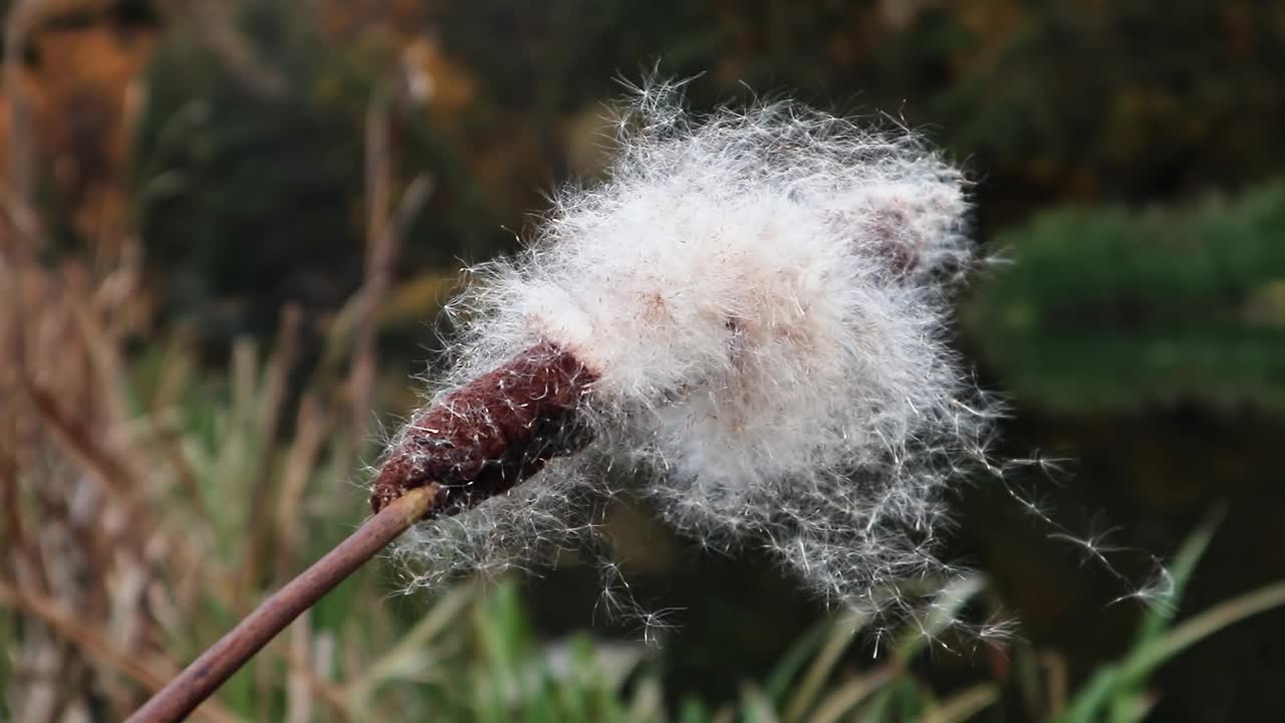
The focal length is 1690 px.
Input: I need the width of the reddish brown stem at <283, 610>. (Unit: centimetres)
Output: 0.6 centimetres
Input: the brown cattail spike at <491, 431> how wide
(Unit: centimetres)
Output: 2.5 centimetres
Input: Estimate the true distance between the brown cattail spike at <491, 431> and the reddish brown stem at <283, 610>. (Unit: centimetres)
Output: 6.8 centimetres
